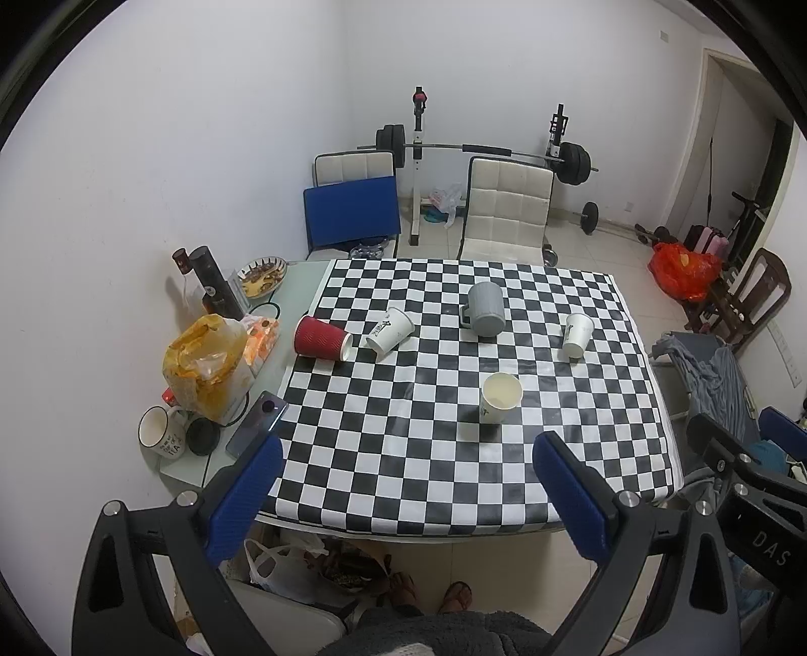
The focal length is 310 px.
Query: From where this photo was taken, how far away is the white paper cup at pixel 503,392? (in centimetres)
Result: 52.0 centimetres
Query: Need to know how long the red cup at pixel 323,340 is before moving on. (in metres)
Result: 0.121 metres
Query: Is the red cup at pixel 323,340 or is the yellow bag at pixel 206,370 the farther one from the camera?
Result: the red cup
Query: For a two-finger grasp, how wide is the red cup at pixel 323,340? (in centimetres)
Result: 7.6 centimetres
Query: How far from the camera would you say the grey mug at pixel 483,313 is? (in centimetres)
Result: 65.1 centimetres
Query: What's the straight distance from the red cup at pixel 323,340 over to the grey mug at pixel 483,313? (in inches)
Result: 13.5 inches
